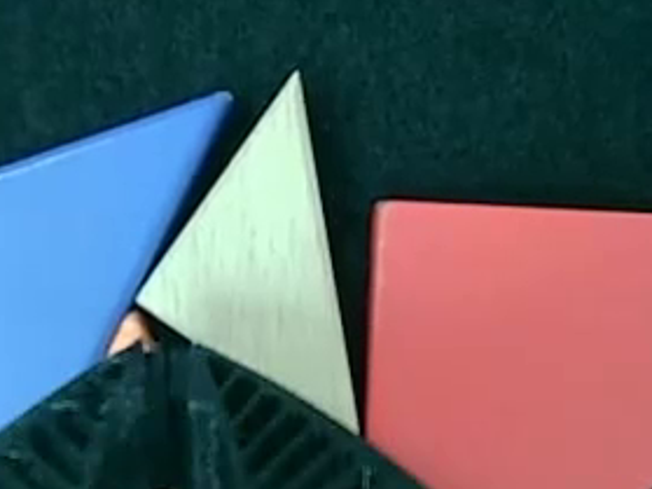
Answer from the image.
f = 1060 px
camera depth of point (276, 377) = 13 cm
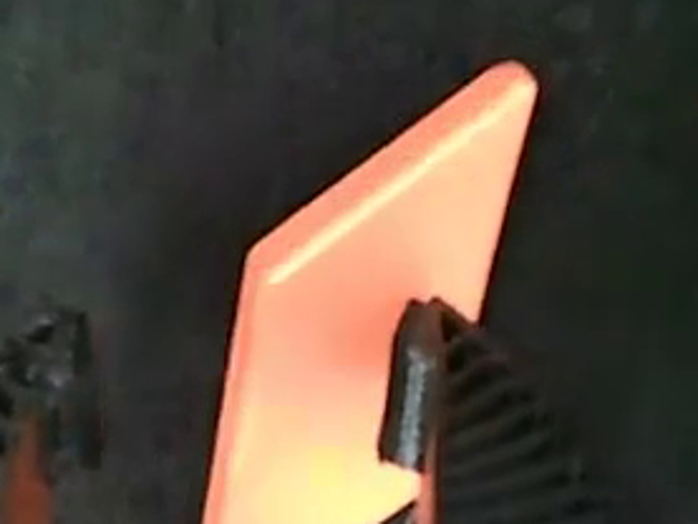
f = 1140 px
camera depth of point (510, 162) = 12 cm
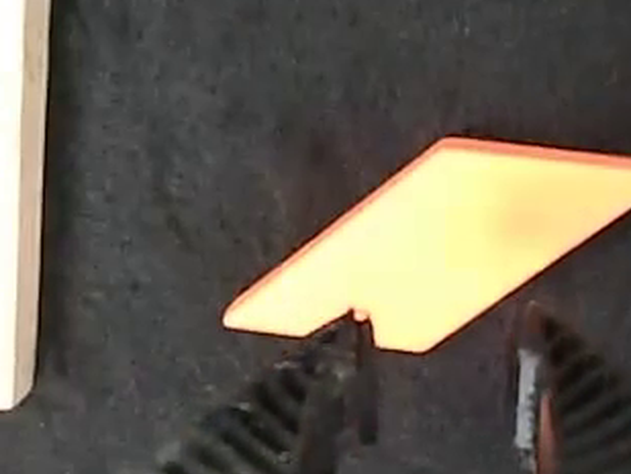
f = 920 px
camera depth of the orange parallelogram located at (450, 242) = 14 cm
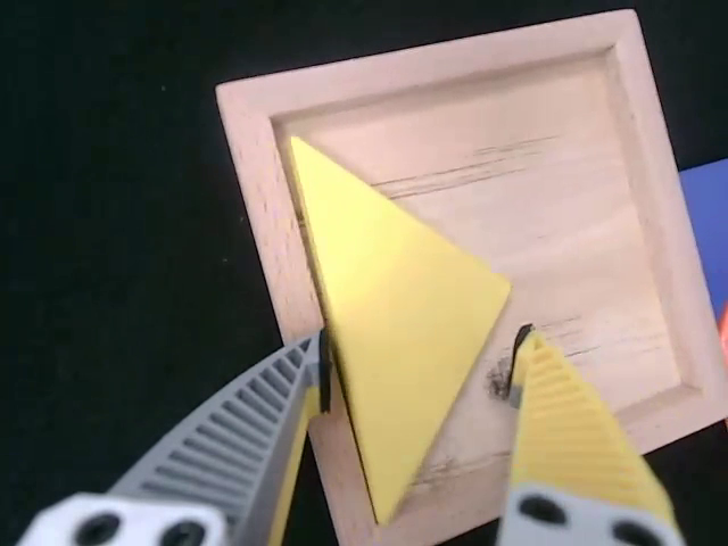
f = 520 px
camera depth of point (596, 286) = 15 cm
